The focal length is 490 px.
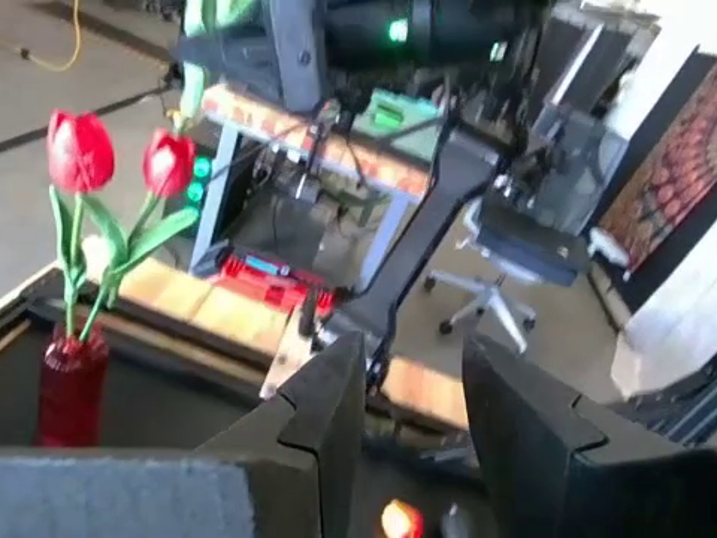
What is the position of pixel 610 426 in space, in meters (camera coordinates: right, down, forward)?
(0.034, 0.021, 0.064)

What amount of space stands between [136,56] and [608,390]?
167.66 inches

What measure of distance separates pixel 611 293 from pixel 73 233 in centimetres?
364.2

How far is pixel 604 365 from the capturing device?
2659 millimetres

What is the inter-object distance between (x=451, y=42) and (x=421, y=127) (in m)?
1.629

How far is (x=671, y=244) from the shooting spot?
287.8 centimetres

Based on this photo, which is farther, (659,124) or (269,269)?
(659,124)

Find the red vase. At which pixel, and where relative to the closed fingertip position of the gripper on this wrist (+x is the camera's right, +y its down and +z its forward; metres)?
(70,392), offset (-0.263, 0.087, 0.315)

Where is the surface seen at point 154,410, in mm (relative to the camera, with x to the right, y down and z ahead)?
(-220, 153, 527)

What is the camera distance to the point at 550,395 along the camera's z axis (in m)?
0.073

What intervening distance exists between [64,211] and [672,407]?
1.930 ft

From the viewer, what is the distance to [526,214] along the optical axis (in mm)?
2424

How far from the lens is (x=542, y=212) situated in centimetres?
239.4

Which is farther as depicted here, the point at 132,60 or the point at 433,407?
the point at 132,60

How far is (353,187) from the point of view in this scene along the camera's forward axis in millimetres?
2689

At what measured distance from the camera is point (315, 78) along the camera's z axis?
229mm

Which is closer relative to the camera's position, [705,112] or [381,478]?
[381,478]

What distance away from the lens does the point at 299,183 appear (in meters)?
2.531
